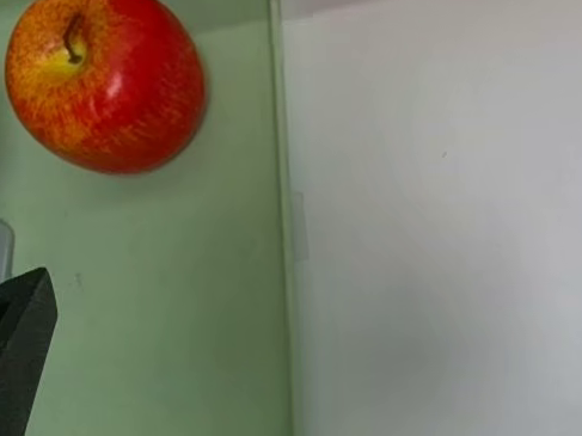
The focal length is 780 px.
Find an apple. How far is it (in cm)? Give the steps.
Location: (102, 62)
Edges: (31, 3), (179, 151)
Apparent span = sqrt((179 - 31)**2 + (151 - 3)**2) = 209 px
Physical span ~ 8.3 cm
Distance = focal length * physical span / apparent span = 780 * 8.3 / 209 = 31.0 cm
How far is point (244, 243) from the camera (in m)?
0.35
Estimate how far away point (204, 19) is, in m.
0.37
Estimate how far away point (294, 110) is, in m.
0.35
